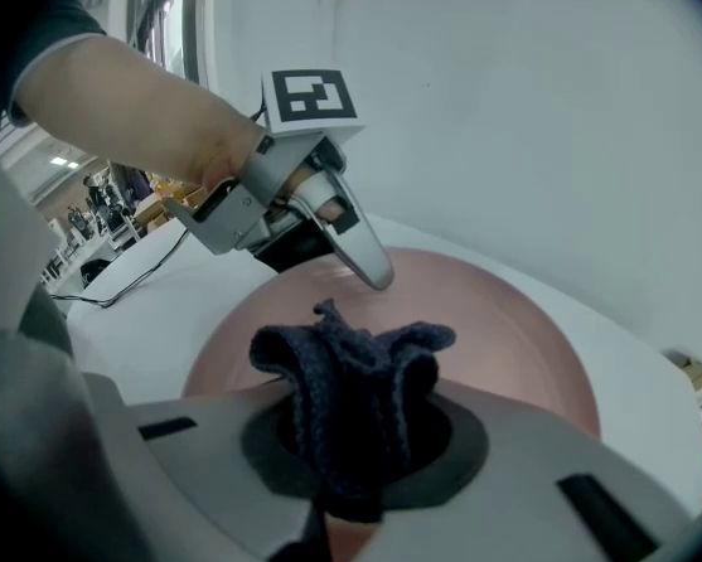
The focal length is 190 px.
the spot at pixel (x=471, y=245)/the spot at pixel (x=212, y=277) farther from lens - the spot at pixel (x=471, y=245)
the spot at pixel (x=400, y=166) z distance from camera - 11.7 in
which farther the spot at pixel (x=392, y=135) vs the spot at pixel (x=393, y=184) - the spot at pixel (x=393, y=184)
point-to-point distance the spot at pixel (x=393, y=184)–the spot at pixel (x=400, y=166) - 1.4 in
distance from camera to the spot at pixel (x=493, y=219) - 10.3 in
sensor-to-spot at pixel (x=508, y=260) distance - 11.3 in
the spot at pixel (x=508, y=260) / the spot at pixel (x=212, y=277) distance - 19.3 in
